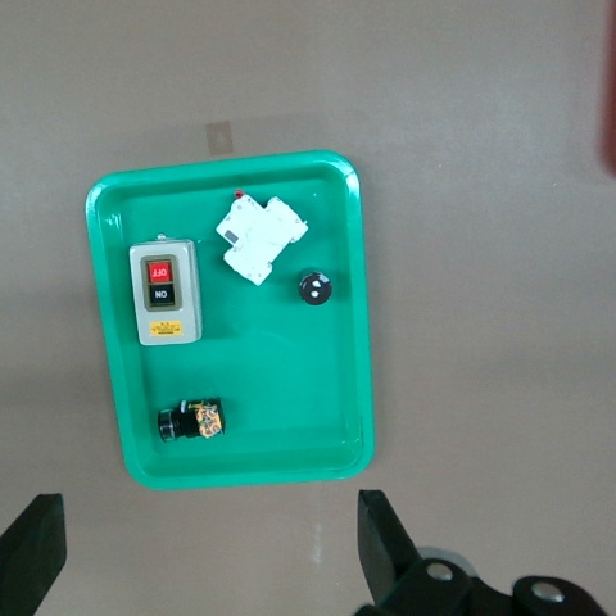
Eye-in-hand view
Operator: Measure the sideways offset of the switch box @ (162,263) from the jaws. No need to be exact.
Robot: 7 cm to the left
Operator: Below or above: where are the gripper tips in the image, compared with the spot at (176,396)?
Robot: below
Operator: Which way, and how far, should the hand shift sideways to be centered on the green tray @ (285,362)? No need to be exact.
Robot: 5 cm to the right
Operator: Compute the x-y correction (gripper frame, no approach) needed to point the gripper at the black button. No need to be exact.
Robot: 7 cm to the left / 5 cm up
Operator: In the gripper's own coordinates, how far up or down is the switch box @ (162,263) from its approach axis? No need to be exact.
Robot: 8 cm up
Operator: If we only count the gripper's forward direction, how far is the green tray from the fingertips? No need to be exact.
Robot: 36 cm
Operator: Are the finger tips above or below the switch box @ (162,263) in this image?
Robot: below
